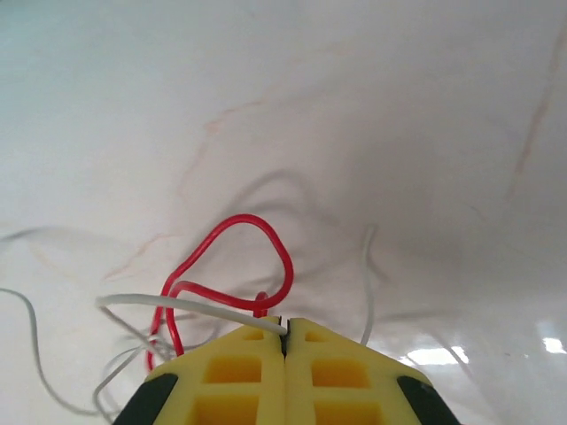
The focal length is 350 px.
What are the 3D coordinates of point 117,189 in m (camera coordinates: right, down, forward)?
(-0.069, -0.009, 0.145)

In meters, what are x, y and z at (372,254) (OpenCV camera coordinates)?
(0.031, 0.014, 0.119)

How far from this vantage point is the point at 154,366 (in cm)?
15.0

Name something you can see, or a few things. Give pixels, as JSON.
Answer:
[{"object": "whitish cable", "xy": [177, 304]}]

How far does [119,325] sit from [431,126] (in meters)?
0.149

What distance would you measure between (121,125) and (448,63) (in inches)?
4.79

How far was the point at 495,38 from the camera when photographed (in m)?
0.102

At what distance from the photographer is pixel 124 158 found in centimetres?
14.2

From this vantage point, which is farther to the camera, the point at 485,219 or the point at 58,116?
the point at 58,116

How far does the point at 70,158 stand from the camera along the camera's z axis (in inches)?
5.90

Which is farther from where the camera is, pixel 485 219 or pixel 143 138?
pixel 143 138

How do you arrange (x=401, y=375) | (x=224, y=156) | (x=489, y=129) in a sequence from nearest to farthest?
1. (x=401, y=375)
2. (x=489, y=129)
3. (x=224, y=156)

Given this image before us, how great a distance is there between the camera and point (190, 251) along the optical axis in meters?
0.139

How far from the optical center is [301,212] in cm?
12.4

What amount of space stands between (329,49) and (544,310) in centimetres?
10.7

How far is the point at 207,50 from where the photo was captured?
0.127 metres

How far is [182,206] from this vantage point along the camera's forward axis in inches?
5.40

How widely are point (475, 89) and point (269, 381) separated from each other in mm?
100
